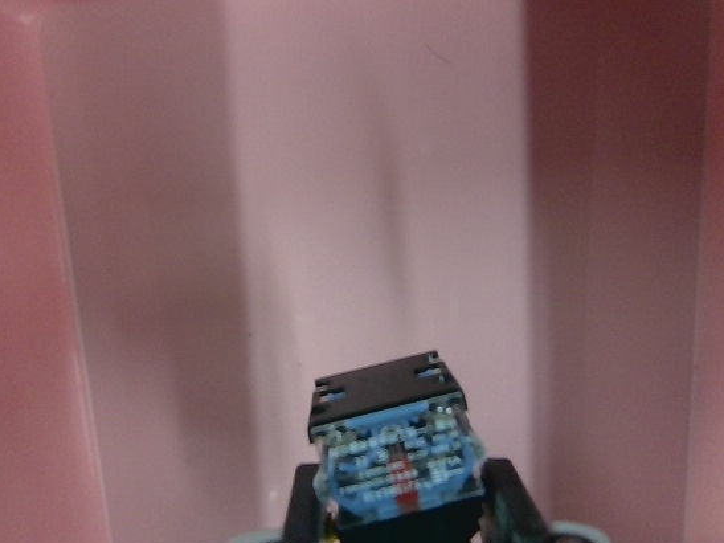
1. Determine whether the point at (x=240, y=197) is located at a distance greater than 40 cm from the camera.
no
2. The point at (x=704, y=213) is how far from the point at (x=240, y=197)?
The distance is about 15.8 cm.
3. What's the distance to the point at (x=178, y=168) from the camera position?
Maybe 19.9 cm.
